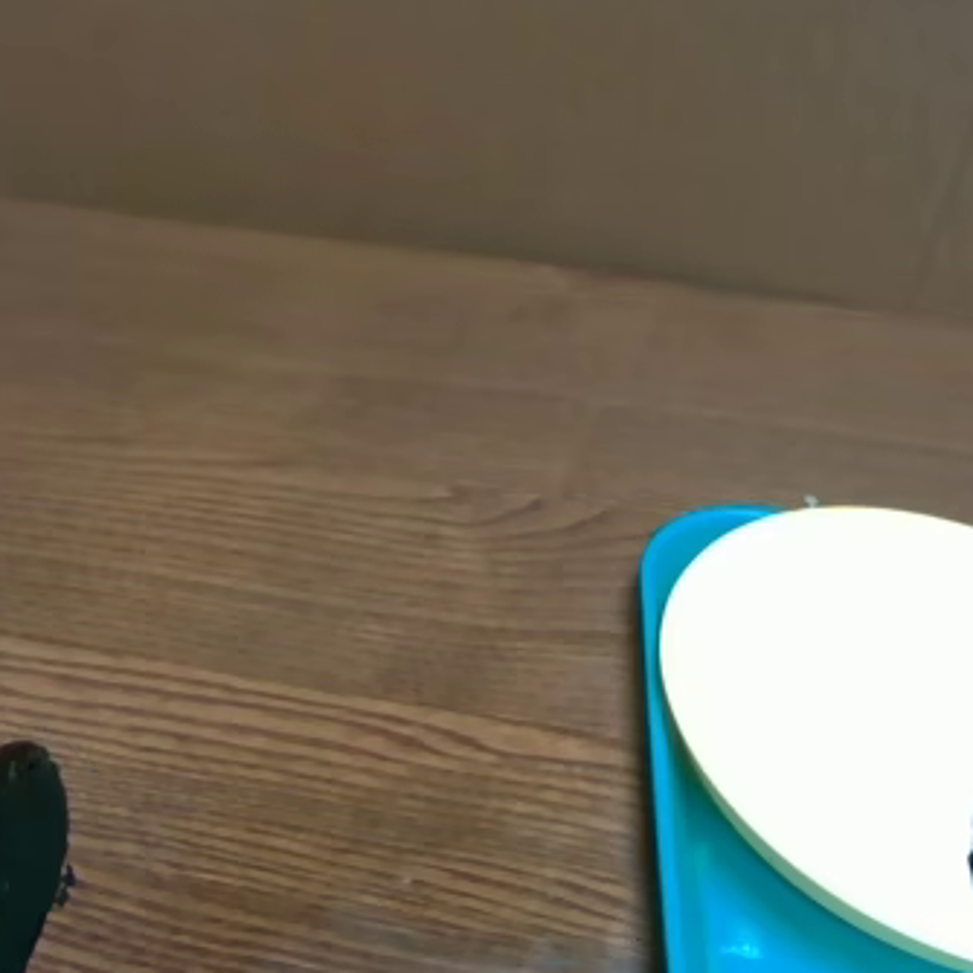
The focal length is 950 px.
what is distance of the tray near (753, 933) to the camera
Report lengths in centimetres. 25.2
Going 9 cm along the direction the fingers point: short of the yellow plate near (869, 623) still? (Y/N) Y
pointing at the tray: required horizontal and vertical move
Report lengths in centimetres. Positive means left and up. [-6.3, -15.2]
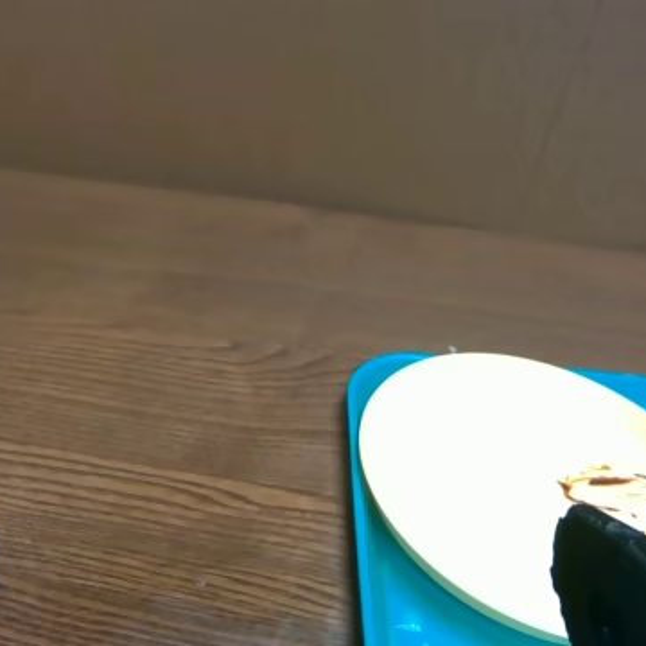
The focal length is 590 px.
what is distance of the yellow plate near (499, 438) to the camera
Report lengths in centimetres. 33.8
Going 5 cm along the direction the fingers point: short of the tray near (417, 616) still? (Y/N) Y
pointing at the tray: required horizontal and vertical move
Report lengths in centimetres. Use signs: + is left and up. [-6.3, -15.2]
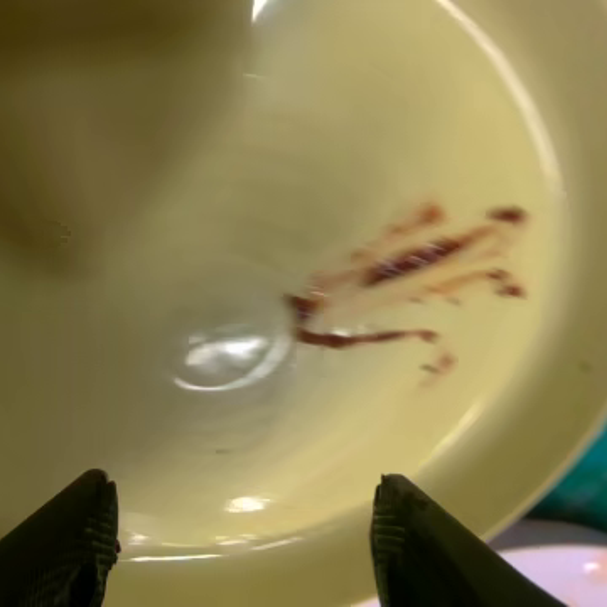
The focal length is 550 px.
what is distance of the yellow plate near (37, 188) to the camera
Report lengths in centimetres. 10.9
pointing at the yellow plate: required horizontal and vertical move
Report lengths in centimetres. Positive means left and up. [4.1, 4.5]
